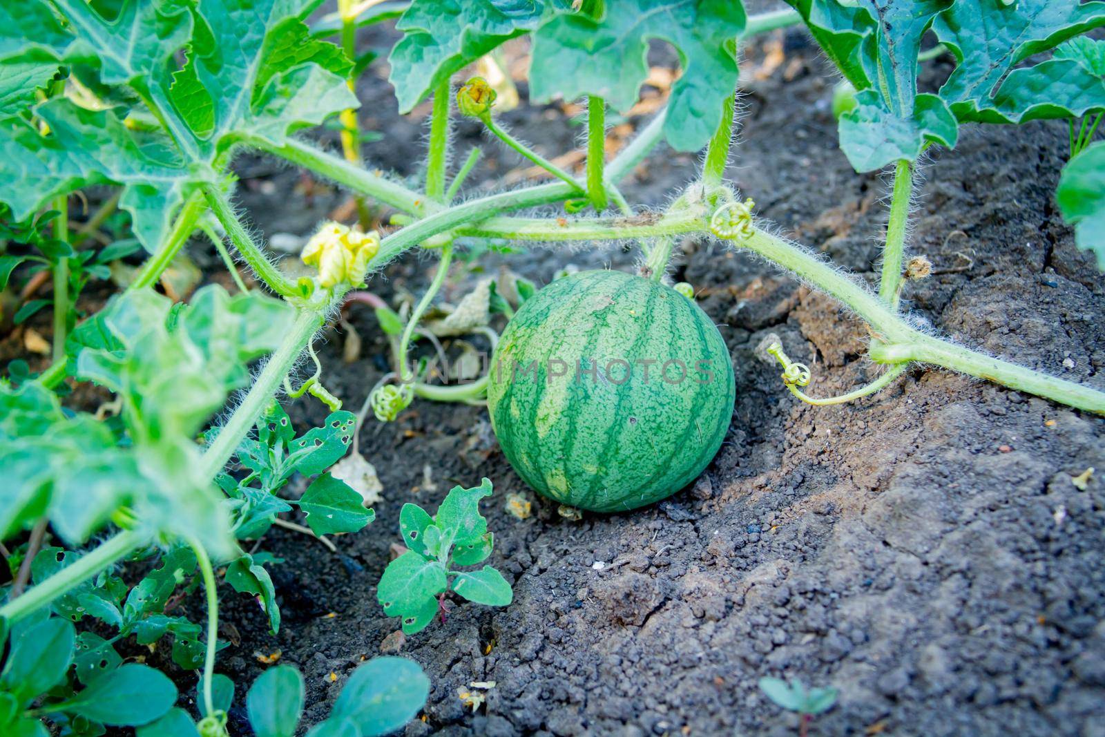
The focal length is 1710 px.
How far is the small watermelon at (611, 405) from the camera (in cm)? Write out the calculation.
Edge pixels: (487, 391), (736, 391)
True size ≈ 8.2 cm
Size in the image = 736 − 487 = 249 px
Depth = focal length × true size ÷ size in the image = 1710 × 8.2 ÷ 249 = 56.3 cm
